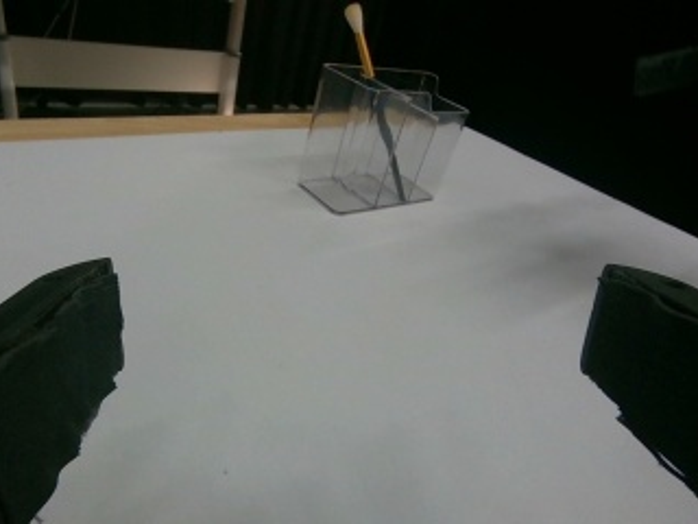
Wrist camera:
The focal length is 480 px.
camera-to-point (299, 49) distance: 2414mm
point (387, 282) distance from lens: 320mm
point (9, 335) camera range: 58mm
